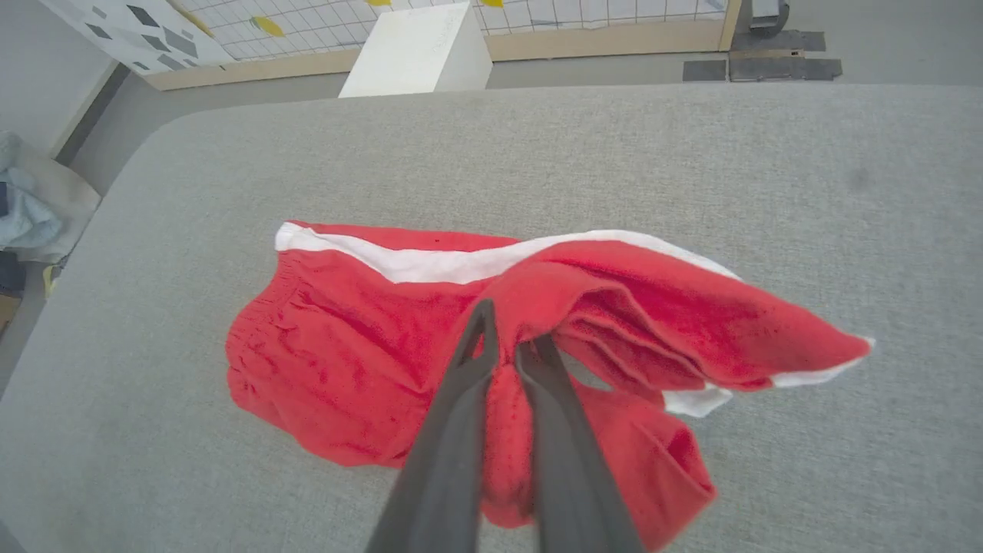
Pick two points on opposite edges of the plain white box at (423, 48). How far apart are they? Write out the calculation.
Physical span ≈ 26.4 cm
Edges: (360, 52), (486, 45)
Apparent span = sqrt((486 - 360)^2 + (52 - 45)^2) = 126 px
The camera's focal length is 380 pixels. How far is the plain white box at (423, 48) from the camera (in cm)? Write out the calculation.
Distance from the camera = focal length * physical span / apparent span = 380 * 26.4 / 126 = 79.6 cm
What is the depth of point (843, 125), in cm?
22.4
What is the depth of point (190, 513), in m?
0.251
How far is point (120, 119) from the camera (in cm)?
144.5
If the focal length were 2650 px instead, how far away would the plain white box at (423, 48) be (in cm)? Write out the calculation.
Distance from the camera = focal length * physical span / apparent span = 2650 * 26.4 / 126 = 555.2 cm
